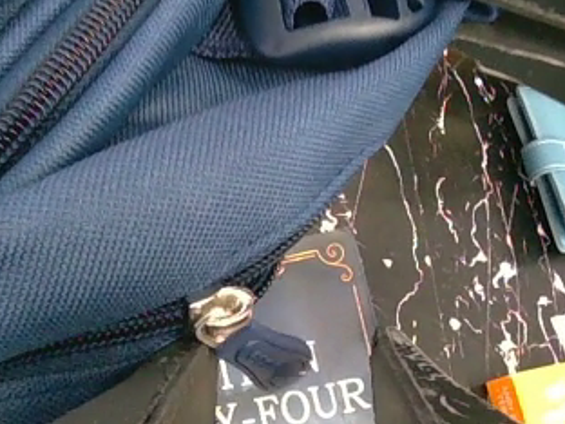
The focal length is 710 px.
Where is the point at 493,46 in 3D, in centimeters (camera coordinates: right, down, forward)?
(4.6, -3.6, 15.6)

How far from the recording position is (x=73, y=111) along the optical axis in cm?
12.2

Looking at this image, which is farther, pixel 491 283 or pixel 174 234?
pixel 491 283

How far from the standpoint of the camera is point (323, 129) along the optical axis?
0.127m

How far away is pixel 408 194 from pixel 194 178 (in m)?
0.287

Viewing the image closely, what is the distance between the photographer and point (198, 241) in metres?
0.114

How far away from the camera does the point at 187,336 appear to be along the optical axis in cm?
13.0

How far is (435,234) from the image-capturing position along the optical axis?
0.386m

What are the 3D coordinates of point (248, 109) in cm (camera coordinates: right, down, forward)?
(-0.6, -1.8, 12.5)

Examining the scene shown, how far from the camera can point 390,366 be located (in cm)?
12.3

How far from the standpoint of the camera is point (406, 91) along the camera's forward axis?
141 mm

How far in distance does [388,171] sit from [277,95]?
0.877ft

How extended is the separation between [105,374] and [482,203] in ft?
1.069

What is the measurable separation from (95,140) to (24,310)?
0.105ft

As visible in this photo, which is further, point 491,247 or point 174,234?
point 491,247

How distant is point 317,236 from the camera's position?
0.312 meters

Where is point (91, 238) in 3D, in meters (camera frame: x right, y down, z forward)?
(-0.029, 0.004, 0.108)

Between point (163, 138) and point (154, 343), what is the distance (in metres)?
0.037

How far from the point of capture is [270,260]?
0.127 meters

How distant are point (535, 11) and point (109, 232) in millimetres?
95
